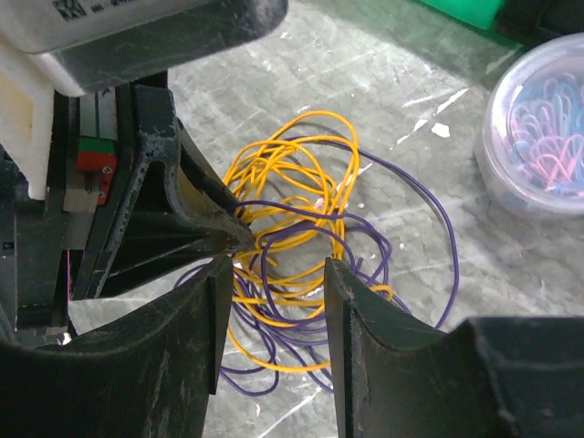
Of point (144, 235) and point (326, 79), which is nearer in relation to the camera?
point (144, 235)

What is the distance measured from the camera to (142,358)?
0.061 metres

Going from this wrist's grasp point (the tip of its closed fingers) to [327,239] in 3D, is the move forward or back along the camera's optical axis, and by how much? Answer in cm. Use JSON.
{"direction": "forward", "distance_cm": 6.0}

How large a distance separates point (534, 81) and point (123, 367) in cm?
15.5

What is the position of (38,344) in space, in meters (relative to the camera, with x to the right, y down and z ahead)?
(-0.172, 0.085, 0.267)

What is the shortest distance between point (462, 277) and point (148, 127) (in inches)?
6.14

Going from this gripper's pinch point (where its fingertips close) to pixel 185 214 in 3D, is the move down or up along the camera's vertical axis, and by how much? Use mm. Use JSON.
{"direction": "up", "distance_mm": 19}

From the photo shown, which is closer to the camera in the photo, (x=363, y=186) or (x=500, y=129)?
(x=500, y=129)

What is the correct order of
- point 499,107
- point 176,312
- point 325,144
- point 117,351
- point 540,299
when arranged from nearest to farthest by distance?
point 117,351
point 176,312
point 499,107
point 540,299
point 325,144

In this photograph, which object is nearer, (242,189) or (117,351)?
(117,351)

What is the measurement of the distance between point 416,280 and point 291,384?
8.6 cm

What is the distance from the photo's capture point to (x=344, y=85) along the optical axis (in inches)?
8.40

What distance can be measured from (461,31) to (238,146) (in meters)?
0.132

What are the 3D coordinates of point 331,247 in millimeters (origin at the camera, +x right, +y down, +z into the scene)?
(21, 15, 209)

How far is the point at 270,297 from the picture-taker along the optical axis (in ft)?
0.699

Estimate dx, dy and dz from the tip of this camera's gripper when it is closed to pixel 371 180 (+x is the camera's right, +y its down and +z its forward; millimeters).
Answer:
(47, -38, 55)

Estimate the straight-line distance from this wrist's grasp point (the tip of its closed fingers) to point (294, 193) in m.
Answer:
0.075

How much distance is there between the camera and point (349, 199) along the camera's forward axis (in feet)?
0.681

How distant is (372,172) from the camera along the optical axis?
205 millimetres

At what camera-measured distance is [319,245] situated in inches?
8.30

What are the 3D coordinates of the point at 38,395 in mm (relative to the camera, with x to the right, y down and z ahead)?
(-27, 19, 42)

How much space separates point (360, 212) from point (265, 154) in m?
0.063

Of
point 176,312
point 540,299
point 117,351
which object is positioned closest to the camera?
point 117,351

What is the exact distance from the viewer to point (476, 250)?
7.30 inches

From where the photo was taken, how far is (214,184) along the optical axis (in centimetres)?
16.8

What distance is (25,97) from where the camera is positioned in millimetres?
64

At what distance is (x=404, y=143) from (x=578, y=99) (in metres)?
0.076
